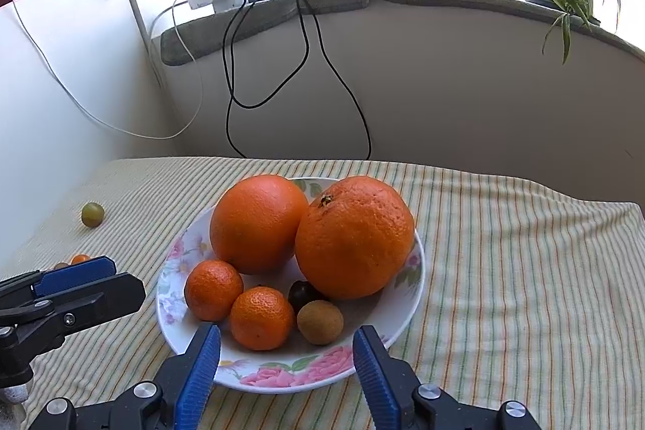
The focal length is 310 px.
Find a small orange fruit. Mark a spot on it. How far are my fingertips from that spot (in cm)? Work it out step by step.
Where the fingertips would meet: pixel (285, 337), depth ≈ 12.9 cm
Small orange fruit: pixel (213, 285), depth ≈ 17.6 cm
Ahead = object depth - fingertip depth = 17.6 - 12.9 = 4.7 cm
Right of the fingertips ≈ -4.2 cm
Down from the fingertips ≈ -1.7 cm
Distance = √(ahead² + right² + down²) = √(4.7² + (-4.2)² + (-1.7)²) = 6.5 cm
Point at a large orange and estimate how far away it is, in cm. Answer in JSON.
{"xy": [355, 235], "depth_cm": 14.8}
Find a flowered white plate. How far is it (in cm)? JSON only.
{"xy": [300, 364], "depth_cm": 15.4}
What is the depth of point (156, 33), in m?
0.486
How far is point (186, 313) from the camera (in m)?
0.194
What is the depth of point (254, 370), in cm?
15.4
